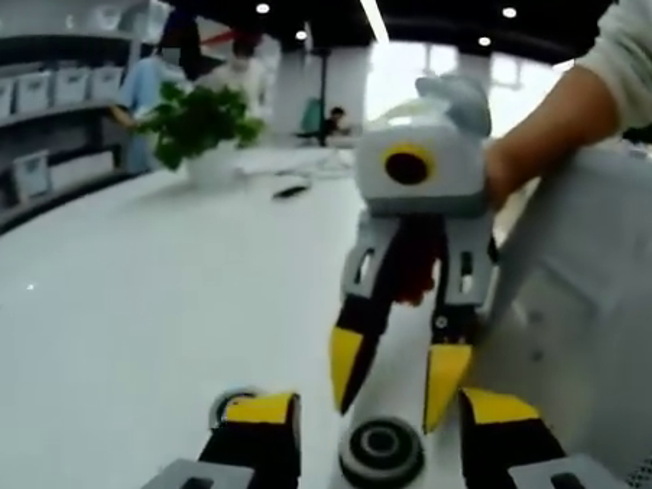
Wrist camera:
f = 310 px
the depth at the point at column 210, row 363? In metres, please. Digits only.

0.208

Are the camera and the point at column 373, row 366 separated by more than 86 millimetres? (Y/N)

Y.

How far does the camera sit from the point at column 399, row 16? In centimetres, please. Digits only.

367.9

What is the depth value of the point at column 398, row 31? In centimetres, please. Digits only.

414.9

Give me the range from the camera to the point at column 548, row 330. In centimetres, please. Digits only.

17.8

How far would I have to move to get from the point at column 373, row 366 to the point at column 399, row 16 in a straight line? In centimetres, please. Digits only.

508.5

